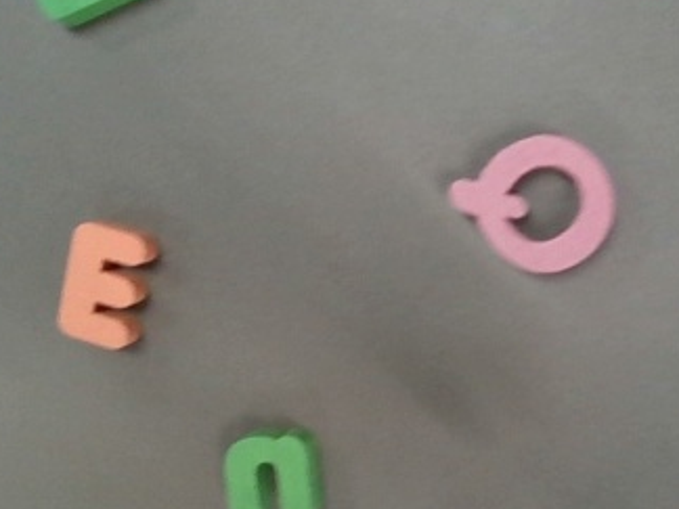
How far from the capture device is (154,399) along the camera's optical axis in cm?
23.2

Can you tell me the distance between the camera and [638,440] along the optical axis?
19.9cm

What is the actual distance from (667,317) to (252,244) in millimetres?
109

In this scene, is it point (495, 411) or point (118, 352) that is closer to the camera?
point (495, 411)

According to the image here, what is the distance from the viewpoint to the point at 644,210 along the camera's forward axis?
193 millimetres

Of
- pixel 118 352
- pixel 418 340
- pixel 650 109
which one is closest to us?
pixel 650 109

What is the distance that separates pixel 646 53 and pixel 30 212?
168 millimetres

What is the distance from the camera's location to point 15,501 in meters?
0.247

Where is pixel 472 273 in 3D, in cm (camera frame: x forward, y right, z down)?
(20.5, 3.4, 0.5)

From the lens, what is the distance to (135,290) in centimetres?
22.2

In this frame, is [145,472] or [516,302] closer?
[516,302]

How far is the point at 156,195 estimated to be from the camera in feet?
0.737

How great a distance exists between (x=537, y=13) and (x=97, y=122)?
0.389ft

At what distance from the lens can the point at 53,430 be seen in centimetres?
24.1

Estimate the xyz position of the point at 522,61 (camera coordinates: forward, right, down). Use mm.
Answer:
(196, 45, -47)

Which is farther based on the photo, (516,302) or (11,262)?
(11,262)

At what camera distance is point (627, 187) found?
0.633ft

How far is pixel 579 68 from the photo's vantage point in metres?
0.193

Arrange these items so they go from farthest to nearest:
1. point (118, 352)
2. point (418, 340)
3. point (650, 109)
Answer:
point (118, 352) → point (418, 340) → point (650, 109)

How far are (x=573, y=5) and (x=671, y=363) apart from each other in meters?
0.092

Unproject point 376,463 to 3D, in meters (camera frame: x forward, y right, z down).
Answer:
(0.217, 0.010, 0.056)

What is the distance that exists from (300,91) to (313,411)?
84mm

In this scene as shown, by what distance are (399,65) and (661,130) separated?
0.218 feet
